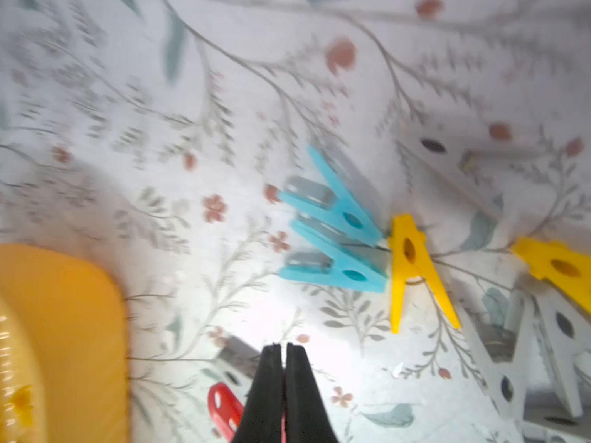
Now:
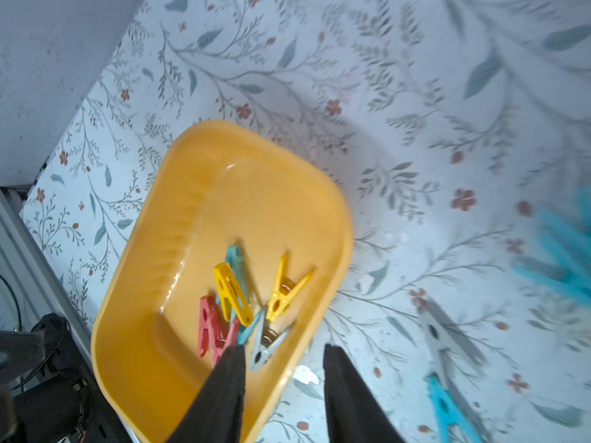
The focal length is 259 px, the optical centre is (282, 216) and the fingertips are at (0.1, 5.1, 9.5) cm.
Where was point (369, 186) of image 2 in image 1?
[128, 230]
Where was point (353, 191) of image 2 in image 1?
[115, 242]
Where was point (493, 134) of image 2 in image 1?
[209, 118]
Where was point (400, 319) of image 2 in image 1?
[213, 368]
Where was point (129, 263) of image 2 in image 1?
out of view
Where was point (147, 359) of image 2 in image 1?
out of view
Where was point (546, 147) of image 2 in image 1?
[263, 110]
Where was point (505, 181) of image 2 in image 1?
[243, 168]
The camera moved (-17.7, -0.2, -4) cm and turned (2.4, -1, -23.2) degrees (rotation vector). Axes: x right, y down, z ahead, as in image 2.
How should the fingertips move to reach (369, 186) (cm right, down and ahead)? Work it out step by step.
Same point in image 1: (128, 230)
Lens distortion: small
Without the rotation = (128, 230) rotated by (-2.4, 1, 23.2) degrees = (139, 180)
Shift in x = 139 - 369 = -230 px
Pixels from centre = 139 - 282 = -143 px
Depth = (focal length × move right - pixels from centre × move ahead) / shift = (259 × (-17.7) - (-143) × (-4)) / (-230) = (-4584.3 - 572) / (-230) = -5156.3 / (-230) = 22.4 cm
Right of the camera ≈ 7.5 cm
Down from the camera ≈ -2.4 cm
Offset = (right, down, depth) - fingertips = (7.5, -2.4, 22.4) - (0.1, 5.1, 9.5) = (7.4, -7.5, 12.9) cm
Is that point where the fingertips would close? no
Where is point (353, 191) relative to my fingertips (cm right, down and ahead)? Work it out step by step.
Same point in image 1: (115, 242)
Lens distortion: small
Without the rotation = (115, 242) rotated by (-2.4, 1, 23.2) degrees = (122, 186)
Shift in x = 122 - 353 = -231 px
Pixels from centre = 122 - 282 = -160 px
Depth = (focal length × move right - pixels from centre × move ahead) / shift = (259 × (-17.7) - (-160) × (-4)) / (-231) = (-4584.3 - 640) / (-231) = -5224.3 / (-231) = 22.6 cm
Right of the camera ≈ 6.2 cm
Down from the camera ≈ -2.0 cm
Offset = (right, down, depth) - fingertips = (6.2, -2.0, 22.6) - (0.1, 5.1, 9.5) = (6.1, -7.1, 13.1) cm
Is that point where the fingertips would close? no
